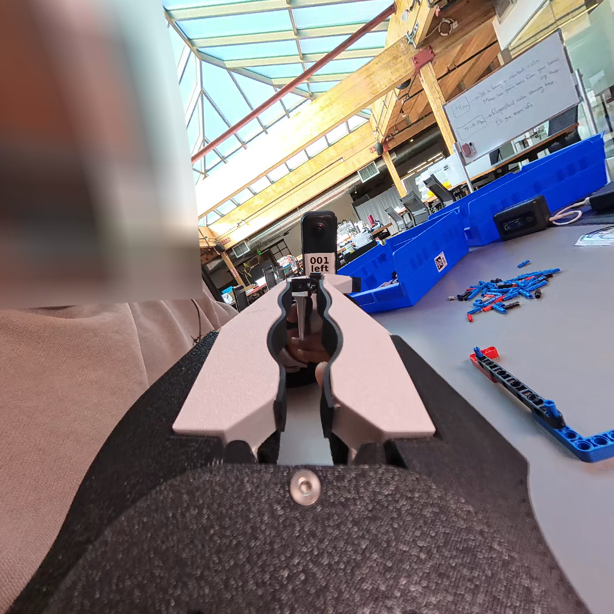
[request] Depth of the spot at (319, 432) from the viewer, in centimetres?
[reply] 26.8
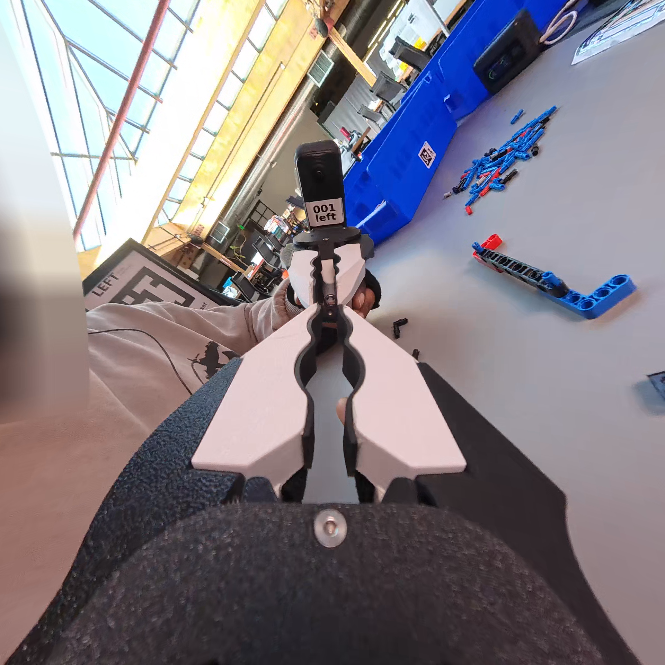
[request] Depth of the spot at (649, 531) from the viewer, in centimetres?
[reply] 8.9
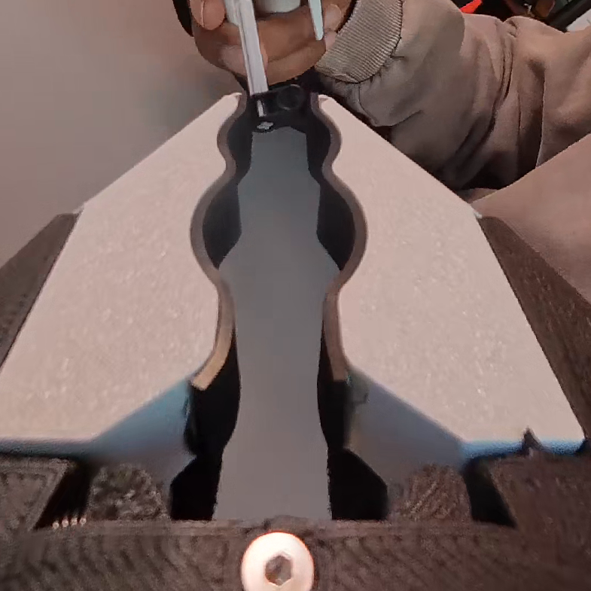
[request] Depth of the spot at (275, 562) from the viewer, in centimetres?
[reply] 5.9
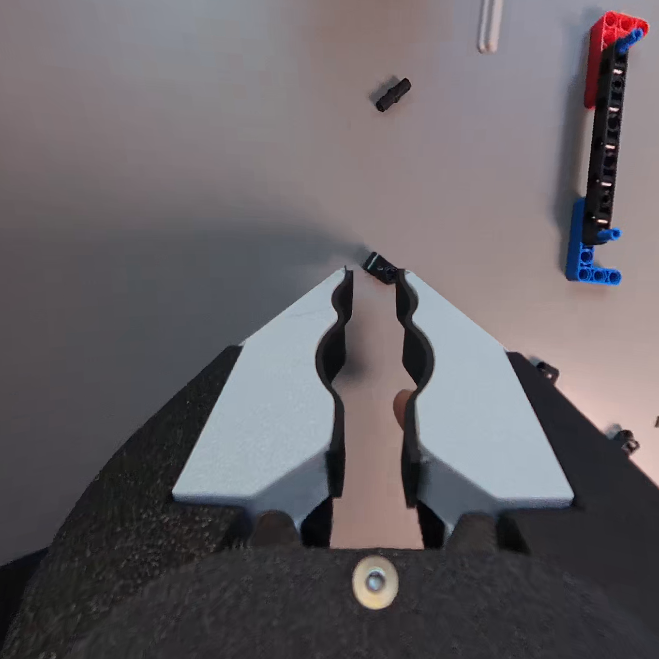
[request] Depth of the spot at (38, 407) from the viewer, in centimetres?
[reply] 16.0
